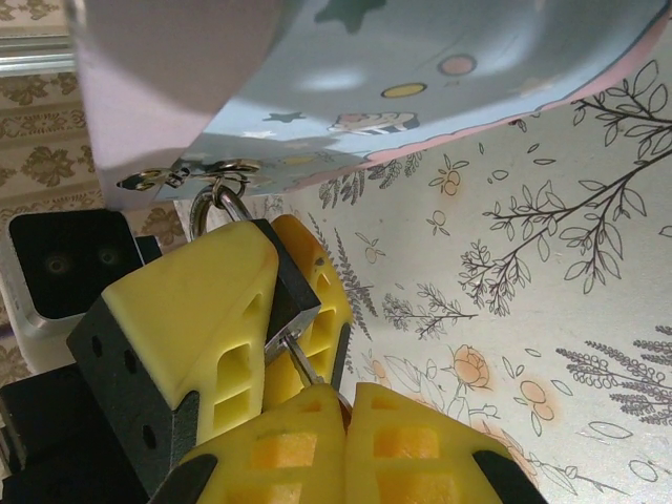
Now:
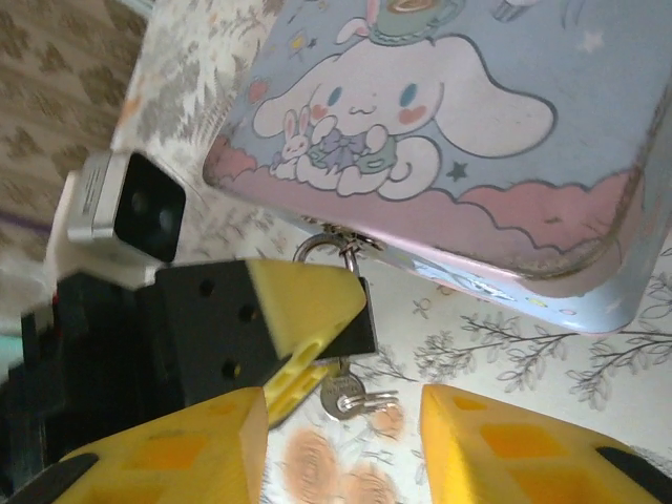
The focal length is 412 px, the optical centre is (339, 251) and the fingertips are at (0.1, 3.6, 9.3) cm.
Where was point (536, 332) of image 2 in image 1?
[585, 190]
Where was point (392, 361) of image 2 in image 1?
[443, 300]
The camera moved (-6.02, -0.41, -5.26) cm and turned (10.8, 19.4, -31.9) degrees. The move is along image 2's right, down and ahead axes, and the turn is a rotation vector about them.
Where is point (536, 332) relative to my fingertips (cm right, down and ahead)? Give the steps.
In image 1: (585, 190)
Lens distortion: small
With the camera's turn undone = (585, 190) rotated by (-10.8, -19.4, 31.9) degrees = (406, 356)
Parallax in x = 406 - 536 = -130 px
Pixels from centre = 406 - 339 = 67 px
Depth = (focal length * move right - pixels from centre * move ahead) / parallax = (412 * (-6.02) - 67 * (-5.26)) / (-130) = (-2480.24 - (-352.42)) / (-130) = -2127.82 / (-130) = 16.4 cm
Right of the camera = (x - centre x) * depth / focal length = (536 - 339) * 16.4 / 412 = 7.8 cm
Down from the camera = (y - centre y) * depth / focal length = (332 - 251) * 16.4 / 412 = 3.2 cm
From the fingertips = (right, down, depth) - fingertips = (7.8, 3.2, 16.4) - (0.1, 3.6, 9.3) = (7.7, -0.4, 7.1) cm
Would closing now pinch that exact spot? no
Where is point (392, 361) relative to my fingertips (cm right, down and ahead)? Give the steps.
In image 1: (443, 300)
Lens distortion: small
With the camera's turn undone = (443, 300) rotated by (-10.8, -19.4, 31.9) degrees = (245, 388)
Parallax in x = 245 - 392 = -147 px
Pixels from centre = 245 - 339 = -94 px
Depth = (focal length * move right - pixels from centre * move ahead) / parallax = (412 * (-6.02) - (-94) * (-5.26)) / (-147) = (-2480.24 - 494.44) / (-147) = -2974.68 / (-147) = 20.2 cm
Right of the camera = (x - centre x) * depth / focal length = (392 - 339) * 20.2 / 412 = 2.6 cm
Down from the camera = (y - centre y) * depth / focal length = (361 - 251) * 20.2 / 412 = 5.4 cm
From the fingertips = (right, down, depth) - fingertips = (2.6, 5.4, 20.2) - (0.1, 3.6, 9.3) = (2.5, 1.8, 10.9) cm
Would closing now pinch that exact spot? no
